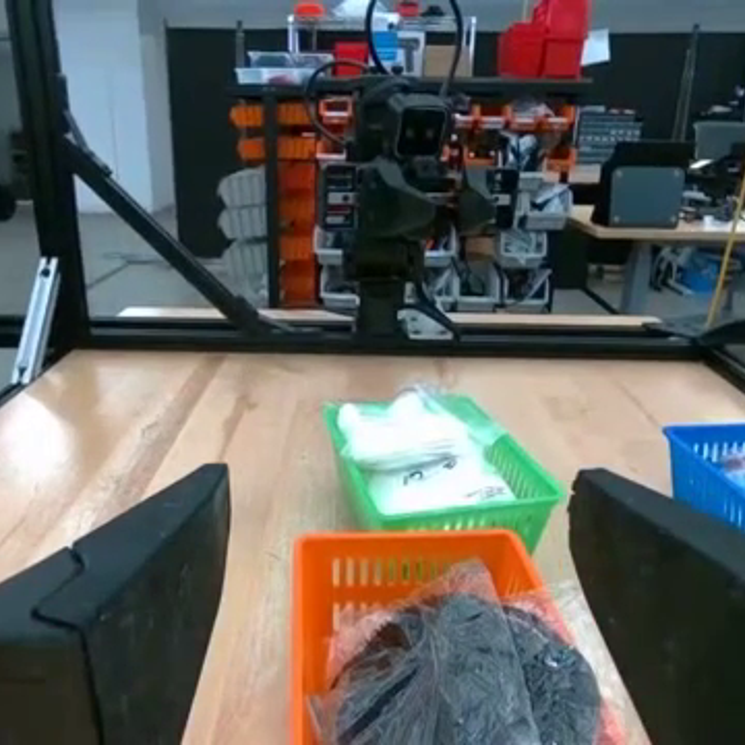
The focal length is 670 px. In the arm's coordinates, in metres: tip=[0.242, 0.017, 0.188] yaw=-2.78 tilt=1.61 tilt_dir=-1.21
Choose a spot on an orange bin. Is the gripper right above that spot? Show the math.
Orange bin: pixel (361, 570)
Going straight down, the gripper lands: below the image
Error right in the image ≈ 0.002 m
Error up in the image ≈ 0.196 m
Image right, in the arm's axes = (cos(yaw), sin(yaw)) = (cos(-2.78), sin(-2.78)) = (-0.935, -0.354)
Image up, in the arm's axes = (-sin(yaw), cos(yaw)) = (0.354, -0.935)
Move = error right * image right + error up * image up = 0.002 * (-0.935, -0.354) + 0.196 * (0.354, -0.935) = (0.068, -0.184) m
Goal = tip + move = (0.242, 0.017) + (0.068, -0.184) = (0.310, -0.167) m
Distance to move = sqrt(0.068^2 + (-0.184)^2) = 0.196 m
Lined up (within 0.02 m)? 0.196 >= 0.02, so no
